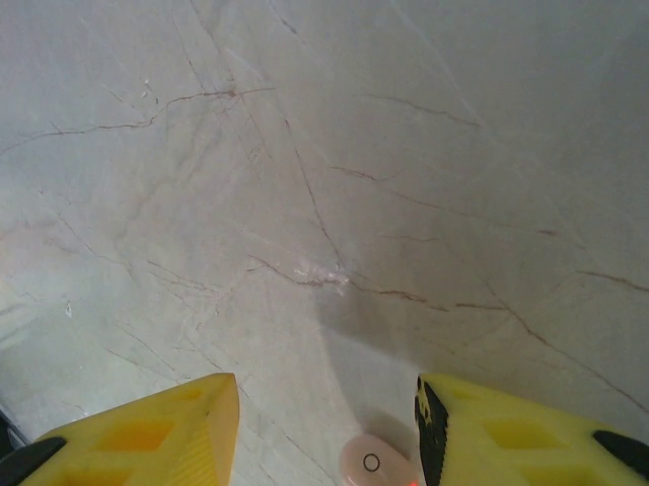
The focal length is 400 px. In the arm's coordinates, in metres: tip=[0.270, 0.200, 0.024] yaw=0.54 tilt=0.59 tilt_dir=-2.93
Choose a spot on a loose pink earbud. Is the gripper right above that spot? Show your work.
Loose pink earbud: at (372, 463)
Where the gripper would land: (356, 363)
Offset right in the picture: about 0.007 m
Offset up in the picture: about -0.027 m
Picture right, in the arm's axes = (cos(yaw), sin(yaw)) = (cos(0.54), sin(0.54)) = (0.858, 0.514)
Picture up, in the arm's axes = (-sin(yaw), cos(yaw)) = (-0.514, 0.858)
Move = offset right * picture right + offset up * picture up = 0.007 * (0.858, 0.514) + (-0.027) * (-0.514, 0.858) = (0.020, -0.020) m
Goal = tip + move = (0.270, 0.200) + (0.020, -0.020) = (0.290, 0.180) m
Distance to move = sqrt(0.020^2 + (-0.020)^2) = 0.028 m
Lined up (within 0.02 m)? 0.028 >= 0.02, so no
